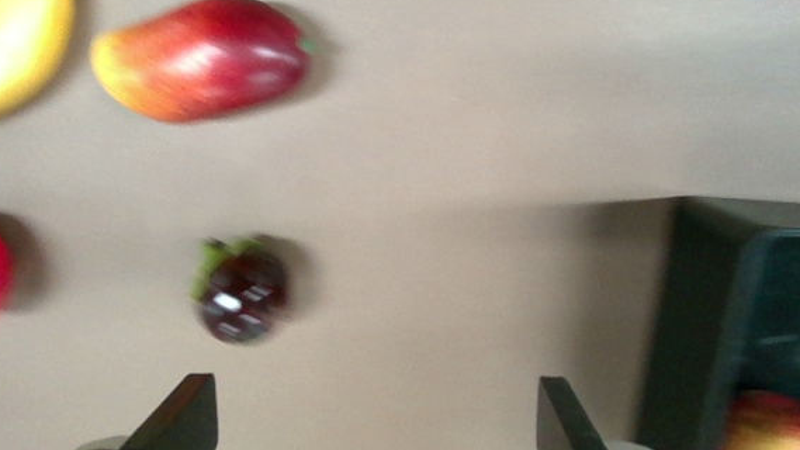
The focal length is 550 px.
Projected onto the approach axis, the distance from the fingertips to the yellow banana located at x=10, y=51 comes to 15.8 centimeters.
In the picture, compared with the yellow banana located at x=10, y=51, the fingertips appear lower.
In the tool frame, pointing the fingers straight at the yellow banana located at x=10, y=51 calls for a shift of 22.0 centimeters left and 13.4 centimeters up.
